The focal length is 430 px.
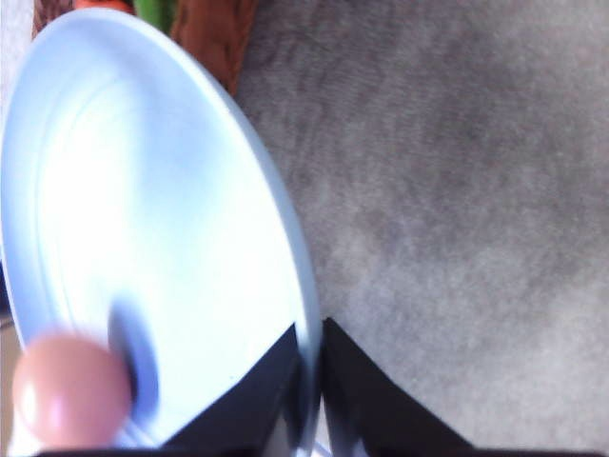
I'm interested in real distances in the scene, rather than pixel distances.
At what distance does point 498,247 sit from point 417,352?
0.199ft

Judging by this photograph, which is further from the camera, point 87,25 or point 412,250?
point 412,250

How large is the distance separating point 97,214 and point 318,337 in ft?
0.46

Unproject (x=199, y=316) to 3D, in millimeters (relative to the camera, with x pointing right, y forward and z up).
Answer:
(-43, 163, -34)

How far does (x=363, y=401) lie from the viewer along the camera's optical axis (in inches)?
3.08

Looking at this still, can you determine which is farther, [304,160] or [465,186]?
[304,160]

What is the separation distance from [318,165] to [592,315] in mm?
138

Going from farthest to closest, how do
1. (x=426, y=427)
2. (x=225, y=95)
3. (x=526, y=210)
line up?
1. (x=526, y=210)
2. (x=225, y=95)
3. (x=426, y=427)

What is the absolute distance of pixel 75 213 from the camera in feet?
0.67

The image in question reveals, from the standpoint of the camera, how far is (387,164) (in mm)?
202

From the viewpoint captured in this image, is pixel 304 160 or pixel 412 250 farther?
pixel 304 160

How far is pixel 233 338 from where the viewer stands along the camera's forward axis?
5.93 inches

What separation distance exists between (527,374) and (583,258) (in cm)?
4.9

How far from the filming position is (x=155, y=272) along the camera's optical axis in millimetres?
179

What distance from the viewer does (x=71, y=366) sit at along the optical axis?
0.18m

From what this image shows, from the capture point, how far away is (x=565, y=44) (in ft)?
0.51

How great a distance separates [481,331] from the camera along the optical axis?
177 millimetres

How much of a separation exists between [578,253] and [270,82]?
17.8 centimetres

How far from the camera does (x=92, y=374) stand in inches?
7.05

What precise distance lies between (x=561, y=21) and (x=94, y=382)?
22.8 centimetres

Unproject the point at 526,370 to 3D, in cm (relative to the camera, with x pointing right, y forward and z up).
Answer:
(8.2, 16.7, -5.5)

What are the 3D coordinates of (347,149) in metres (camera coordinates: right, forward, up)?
(0.018, 0.216, 0.039)

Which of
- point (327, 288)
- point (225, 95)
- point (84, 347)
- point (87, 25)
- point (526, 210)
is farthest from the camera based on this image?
point (327, 288)
